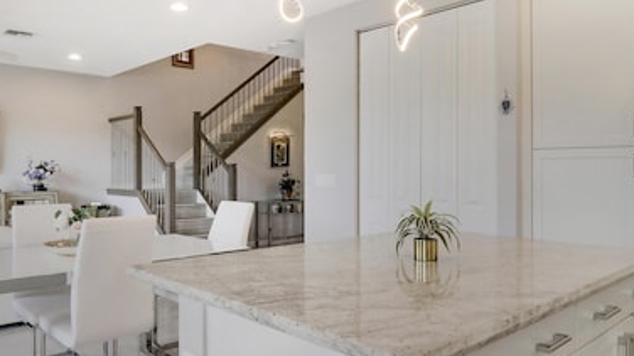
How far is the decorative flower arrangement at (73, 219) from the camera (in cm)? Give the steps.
Opposite edges: (53, 218), (89, 218)
Physical size ≈ 24.8 cm
Size in the image = 89 − 53 = 36 px
Focal length ≈ 520 px
Distance from the camera = focal length × physical size / size in the image = 520 × 24.8 / 36 = 358.2 cm
